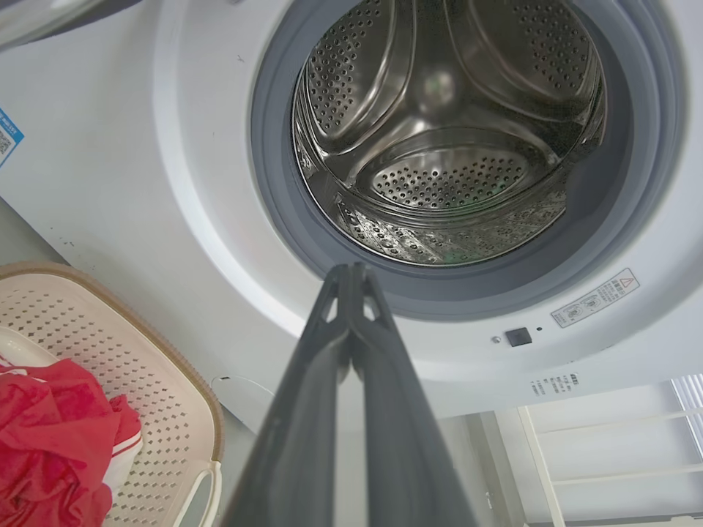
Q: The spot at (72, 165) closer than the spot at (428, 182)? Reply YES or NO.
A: YES
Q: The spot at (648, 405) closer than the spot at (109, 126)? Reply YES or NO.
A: NO
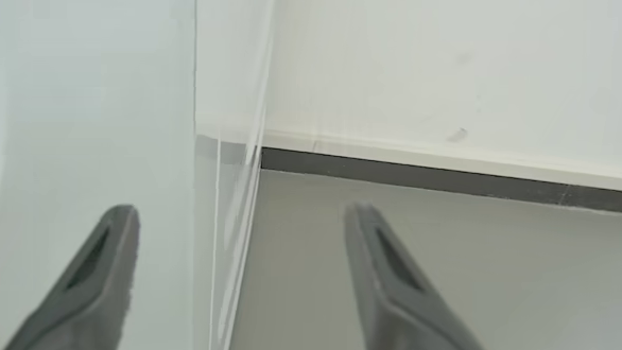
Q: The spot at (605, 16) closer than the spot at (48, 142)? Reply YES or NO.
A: NO
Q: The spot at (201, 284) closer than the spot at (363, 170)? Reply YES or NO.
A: YES
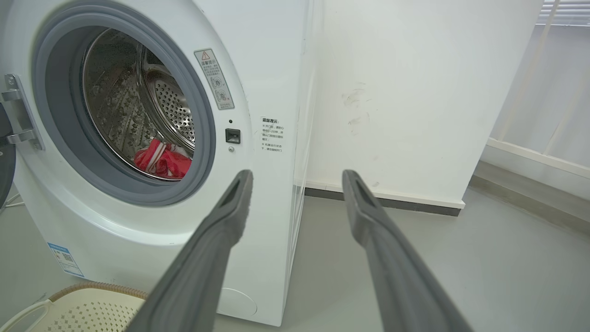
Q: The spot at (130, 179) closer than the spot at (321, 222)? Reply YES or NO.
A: YES
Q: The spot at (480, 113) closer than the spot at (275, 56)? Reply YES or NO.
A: NO
